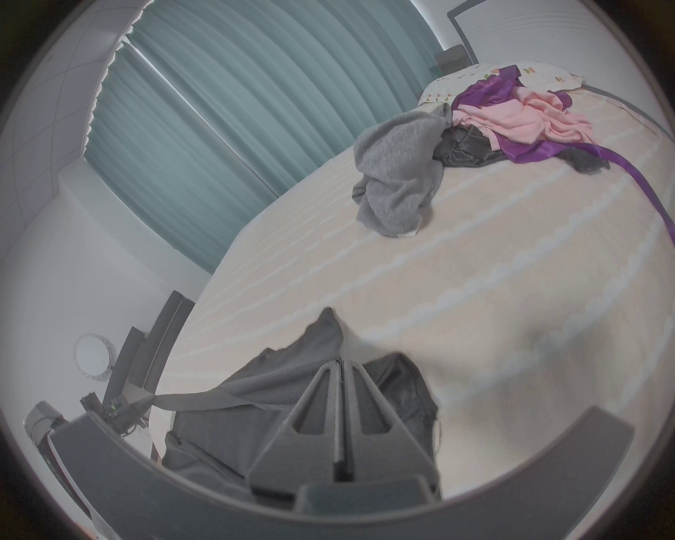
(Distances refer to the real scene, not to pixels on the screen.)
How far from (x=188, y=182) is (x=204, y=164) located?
1.025 ft

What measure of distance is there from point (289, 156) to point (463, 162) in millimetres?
1345

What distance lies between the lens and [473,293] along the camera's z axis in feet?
0.460

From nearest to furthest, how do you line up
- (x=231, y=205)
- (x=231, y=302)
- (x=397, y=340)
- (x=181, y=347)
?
(x=397, y=340)
(x=231, y=302)
(x=181, y=347)
(x=231, y=205)

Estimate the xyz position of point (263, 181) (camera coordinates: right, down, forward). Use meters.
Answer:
(-0.618, -0.749, 1.390)

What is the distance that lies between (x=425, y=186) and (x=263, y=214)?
113.1 cm

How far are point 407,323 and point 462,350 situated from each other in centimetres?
5.6

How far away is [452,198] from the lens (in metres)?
0.222

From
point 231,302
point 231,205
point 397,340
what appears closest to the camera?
point 397,340

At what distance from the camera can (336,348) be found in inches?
7.27

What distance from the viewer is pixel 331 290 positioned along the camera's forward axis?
0.255 metres

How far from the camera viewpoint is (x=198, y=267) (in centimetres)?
220.3

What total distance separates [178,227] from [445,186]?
101.81 inches

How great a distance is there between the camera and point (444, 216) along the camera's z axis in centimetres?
21.2

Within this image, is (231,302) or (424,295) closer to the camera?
(424,295)

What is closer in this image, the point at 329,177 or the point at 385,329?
the point at 385,329

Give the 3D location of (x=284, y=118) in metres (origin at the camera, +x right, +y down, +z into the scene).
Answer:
(-0.368, -1.076, 1.036)

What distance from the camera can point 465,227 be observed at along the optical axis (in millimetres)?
183

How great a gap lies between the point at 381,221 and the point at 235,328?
37.5 cm

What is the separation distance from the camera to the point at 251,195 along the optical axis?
1.476 metres

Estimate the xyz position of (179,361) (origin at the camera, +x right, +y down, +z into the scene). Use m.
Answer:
(-0.592, 0.343, 0.508)

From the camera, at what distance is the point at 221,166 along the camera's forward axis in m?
1.274

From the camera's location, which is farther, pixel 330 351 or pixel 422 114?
pixel 422 114
